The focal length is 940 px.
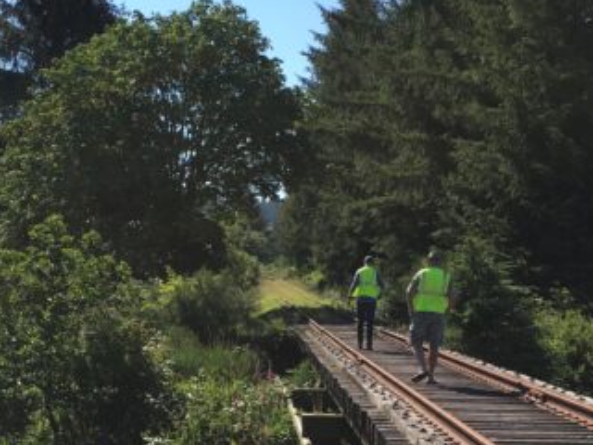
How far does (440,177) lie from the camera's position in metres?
32.4

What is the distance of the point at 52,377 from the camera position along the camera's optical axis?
592 inches

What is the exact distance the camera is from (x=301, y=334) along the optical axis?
2247 cm

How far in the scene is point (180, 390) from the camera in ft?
54.1

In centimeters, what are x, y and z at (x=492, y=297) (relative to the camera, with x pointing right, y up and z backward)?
(388, -155, -1959)

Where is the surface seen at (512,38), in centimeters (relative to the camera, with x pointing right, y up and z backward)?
(598, 510, -2856)

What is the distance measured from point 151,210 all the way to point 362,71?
20859 millimetres

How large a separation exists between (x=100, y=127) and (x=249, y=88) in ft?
14.8

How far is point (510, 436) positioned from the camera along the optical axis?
894 centimetres

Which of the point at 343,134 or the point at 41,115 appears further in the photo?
the point at 343,134

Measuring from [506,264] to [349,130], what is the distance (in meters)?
18.5

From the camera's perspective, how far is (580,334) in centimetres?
1939

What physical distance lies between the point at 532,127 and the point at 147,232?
34.8ft

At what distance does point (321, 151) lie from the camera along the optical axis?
38505 mm

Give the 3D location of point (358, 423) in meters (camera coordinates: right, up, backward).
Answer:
(0.70, -2.26, -10.60)

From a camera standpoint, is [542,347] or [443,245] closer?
[542,347]

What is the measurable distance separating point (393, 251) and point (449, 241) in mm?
4768

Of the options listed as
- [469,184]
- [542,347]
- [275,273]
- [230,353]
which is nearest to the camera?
[542,347]

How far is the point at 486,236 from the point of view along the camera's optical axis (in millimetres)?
25699

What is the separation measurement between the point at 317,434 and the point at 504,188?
15.5m

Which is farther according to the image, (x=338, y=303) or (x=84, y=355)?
(x=338, y=303)

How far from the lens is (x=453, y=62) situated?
109 ft

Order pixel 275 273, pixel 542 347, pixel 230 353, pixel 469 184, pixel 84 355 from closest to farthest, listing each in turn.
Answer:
1. pixel 84 355
2. pixel 542 347
3. pixel 230 353
4. pixel 469 184
5. pixel 275 273
